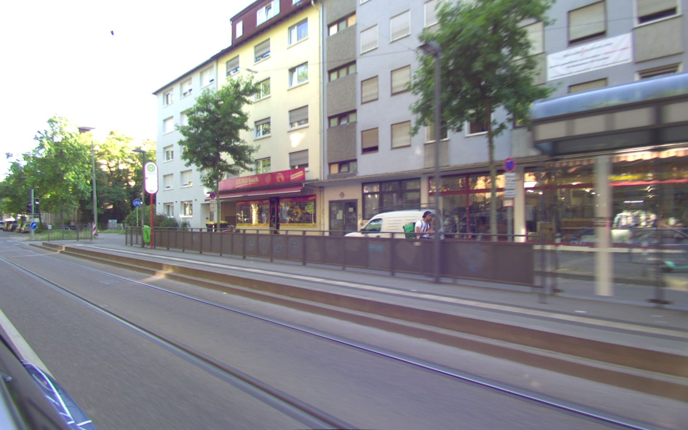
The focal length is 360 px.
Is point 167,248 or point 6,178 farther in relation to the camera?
point 6,178

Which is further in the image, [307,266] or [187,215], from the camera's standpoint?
[187,215]

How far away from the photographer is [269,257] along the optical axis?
10645 millimetres

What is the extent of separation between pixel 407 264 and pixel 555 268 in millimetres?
2771

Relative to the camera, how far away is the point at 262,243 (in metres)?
10.9

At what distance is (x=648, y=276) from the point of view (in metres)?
8.42

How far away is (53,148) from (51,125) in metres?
2.52

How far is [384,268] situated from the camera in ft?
26.2

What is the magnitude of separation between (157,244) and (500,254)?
48.0 feet

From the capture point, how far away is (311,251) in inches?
375

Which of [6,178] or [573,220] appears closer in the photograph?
[573,220]

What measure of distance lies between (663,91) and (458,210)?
14701mm

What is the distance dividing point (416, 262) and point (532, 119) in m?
3.62

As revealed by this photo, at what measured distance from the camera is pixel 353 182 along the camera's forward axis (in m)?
19.8

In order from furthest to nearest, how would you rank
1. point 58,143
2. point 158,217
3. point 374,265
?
point 58,143 → point 158,217 → point 374,265

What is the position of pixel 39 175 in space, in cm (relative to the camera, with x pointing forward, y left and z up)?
(4201, 3518, 442)

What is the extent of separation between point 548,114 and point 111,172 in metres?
71.0

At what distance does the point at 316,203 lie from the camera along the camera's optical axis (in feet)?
88.3

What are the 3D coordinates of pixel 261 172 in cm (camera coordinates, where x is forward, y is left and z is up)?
(2867, 623, 319)

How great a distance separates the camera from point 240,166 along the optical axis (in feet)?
78.5

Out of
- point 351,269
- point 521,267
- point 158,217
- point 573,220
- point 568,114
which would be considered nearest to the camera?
point 568,114

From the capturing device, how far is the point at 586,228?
43.3 ft

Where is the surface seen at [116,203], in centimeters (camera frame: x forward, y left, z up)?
(5164, 3210, 142)
